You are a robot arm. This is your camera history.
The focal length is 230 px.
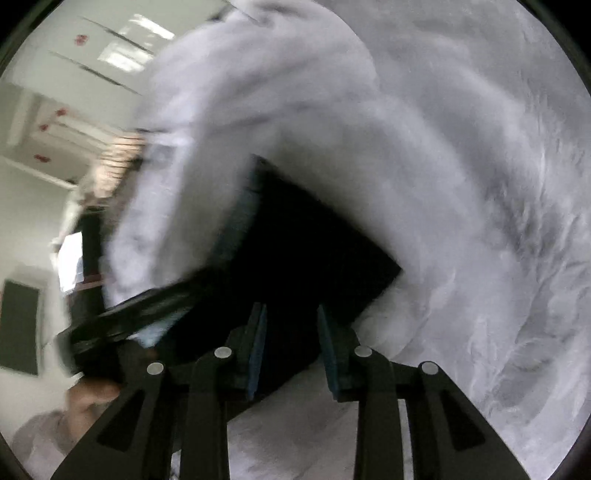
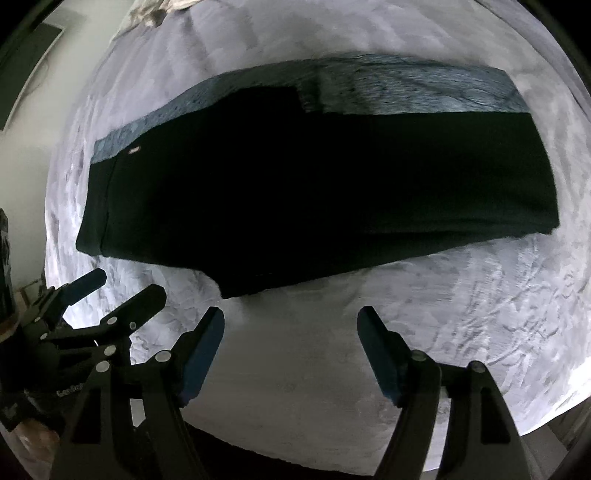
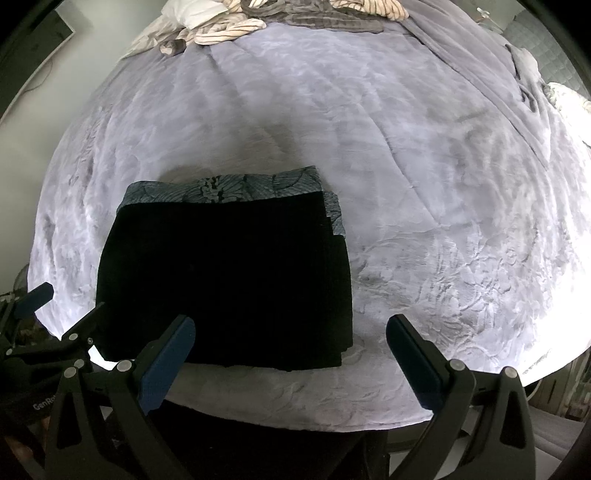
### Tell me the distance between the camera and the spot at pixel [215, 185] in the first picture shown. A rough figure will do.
24 cm

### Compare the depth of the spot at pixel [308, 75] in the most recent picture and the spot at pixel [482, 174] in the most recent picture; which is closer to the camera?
the spot at pixel [482, 174] in the most recent picture

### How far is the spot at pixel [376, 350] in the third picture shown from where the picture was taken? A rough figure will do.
21 cm

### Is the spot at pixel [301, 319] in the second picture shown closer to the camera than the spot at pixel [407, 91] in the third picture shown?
yes

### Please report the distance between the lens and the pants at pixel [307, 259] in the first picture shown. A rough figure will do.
16 cm

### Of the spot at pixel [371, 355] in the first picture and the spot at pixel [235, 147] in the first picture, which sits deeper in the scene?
the spot at pixel [235, 147] in the first picture

